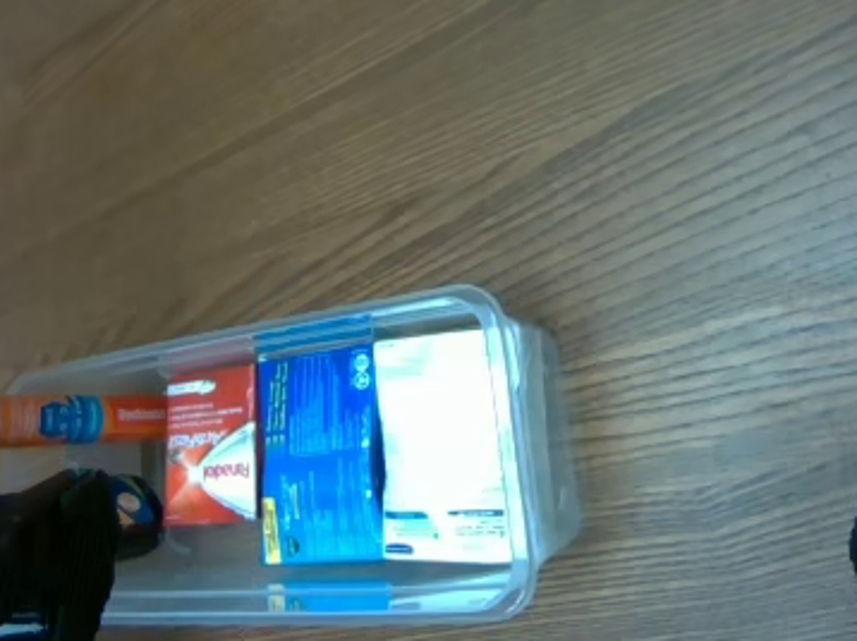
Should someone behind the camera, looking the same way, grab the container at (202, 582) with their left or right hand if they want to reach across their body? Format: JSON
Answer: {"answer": "right"}
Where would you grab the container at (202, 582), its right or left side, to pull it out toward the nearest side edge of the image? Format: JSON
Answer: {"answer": "left"}
